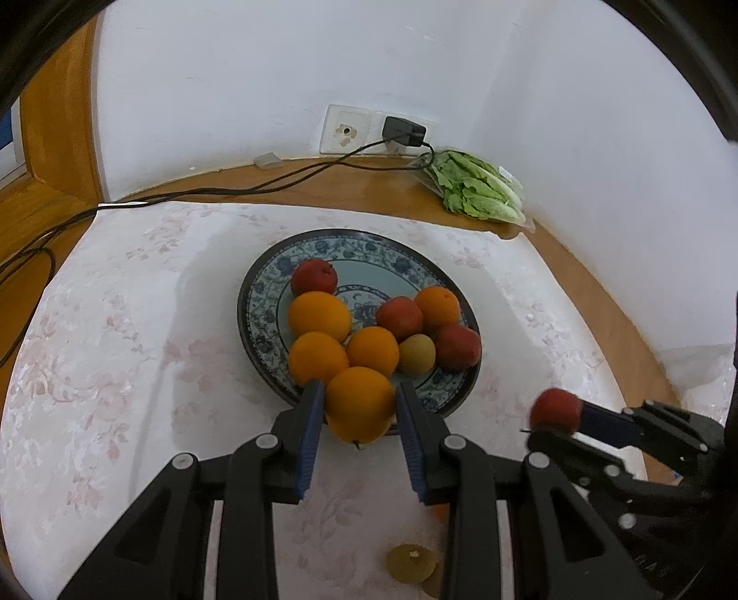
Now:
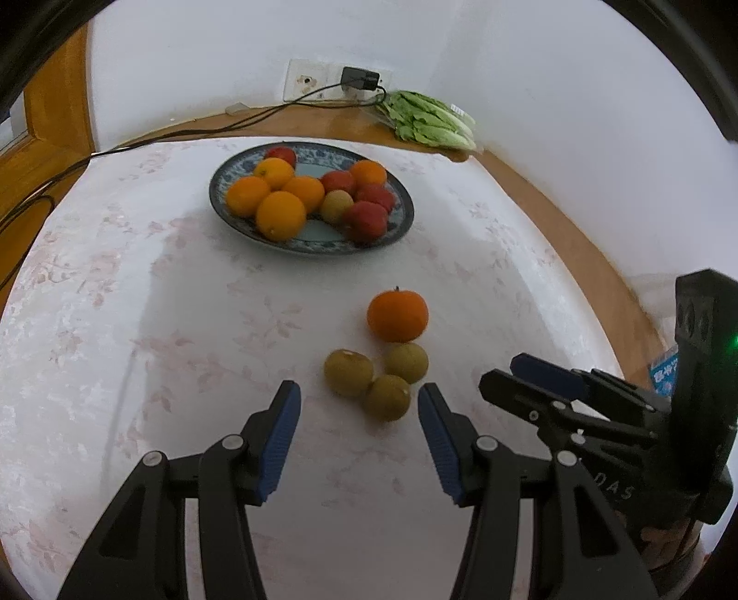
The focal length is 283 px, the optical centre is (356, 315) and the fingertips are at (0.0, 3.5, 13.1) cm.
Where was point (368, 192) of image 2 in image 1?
[440, 332]
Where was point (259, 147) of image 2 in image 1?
[298, 237]
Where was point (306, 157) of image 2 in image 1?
[355, 251]
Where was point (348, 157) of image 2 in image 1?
[403, 253]
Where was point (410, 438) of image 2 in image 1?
out of view
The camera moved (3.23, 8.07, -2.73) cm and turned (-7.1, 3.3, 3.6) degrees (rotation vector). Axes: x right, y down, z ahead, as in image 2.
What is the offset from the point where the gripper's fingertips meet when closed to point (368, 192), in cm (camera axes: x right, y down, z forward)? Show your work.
Same point in image 1: (440, 332)
Lens distortion: too large to triangulate
Depth by eye ≈ 20.6 cm
Right of the camera ≈ 0.9 cm
Down from the camera ≈ -9.6 cm
From the fingertips = (right, down, depth) − fingertips = (0.9, -9.6, 20.6) − (0.0, 3.5, 13.1) = (0.9, -13.1, 7.5) cm
Between the fingers? no
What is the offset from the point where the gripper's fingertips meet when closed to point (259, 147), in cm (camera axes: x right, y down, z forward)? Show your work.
Same point in image 1: (298, 237)
Lens distortion: too large to triangulate
Depth by eye ≈ 23.4 cm
Right of the camera ≈ -9.7 cm
Down from the camera ≈ -16.7 cm
From the fingertips = (right, down, depth) − fingertips = (-9.7, -16.7, 23.4) − (0.0, 3.5, 13.1) = (-9.7, -20.2, 10.3) cm
Between the fingers? no
